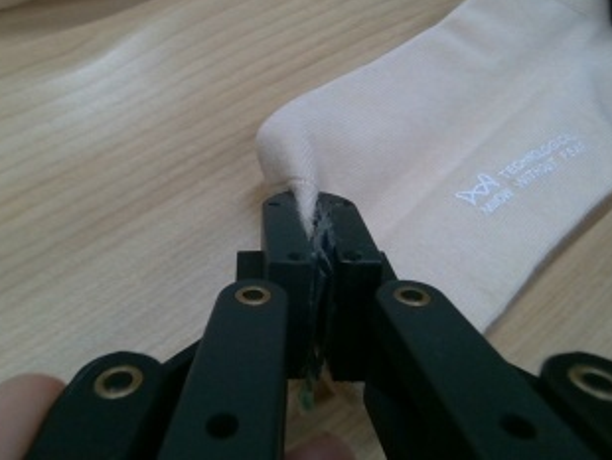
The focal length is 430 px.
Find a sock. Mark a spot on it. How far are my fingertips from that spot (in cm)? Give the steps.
Where the fingertips would meet: pixel (299, 251), depth: about 11.4 cm
Sock: pixel (484, 131), depth: about 13.3 cm
Forward = object depth - fingertip depth = 13.3 - 11.4 = 1.9 cm
Right of the fingertips: about 5.9 cm
Down from the fingertips: about -3.6 cm
Total distance = sqrt(forward^2 + right^2 + down^2) = sqrt(1.9^2 + 5.9^2 + (-3.6)^2) = 7.2 cm
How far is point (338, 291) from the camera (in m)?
0.078
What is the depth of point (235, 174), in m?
0.129
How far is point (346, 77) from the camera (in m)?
0.137
